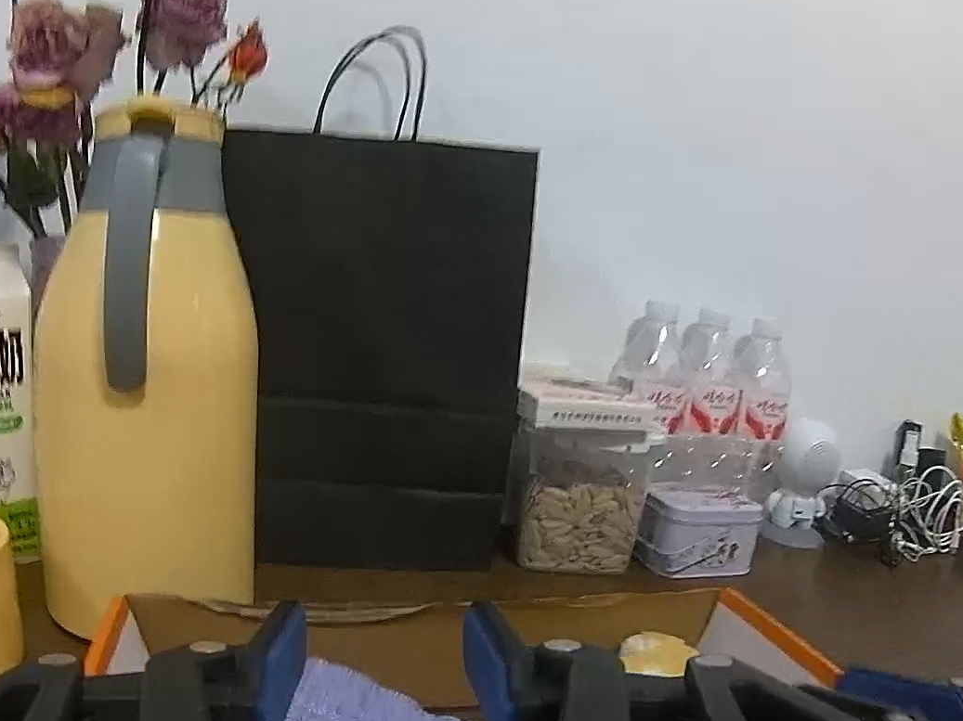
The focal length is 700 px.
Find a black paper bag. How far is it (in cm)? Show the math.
Position in the image: (383, 356)
Edge pixels: (351, 568), (383, 140)
Size in pixels = √((383 − 351)² + (568 − 140)²) = 429 px
True size ≈ 32.5 cm
Distance from the camera = focal length × true size / size in pixels = 700 × 32.5 / 429 = 53.0 cm
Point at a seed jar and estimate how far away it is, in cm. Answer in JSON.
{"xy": [581, 488], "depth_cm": 52.9}
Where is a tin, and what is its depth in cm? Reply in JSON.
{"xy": [698, 539], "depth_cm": 54.1}
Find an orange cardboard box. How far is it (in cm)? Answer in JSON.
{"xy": [776, 637], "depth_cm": 31.1}
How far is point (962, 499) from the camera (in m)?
0.619
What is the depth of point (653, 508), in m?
0.564
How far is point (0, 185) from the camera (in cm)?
42.8
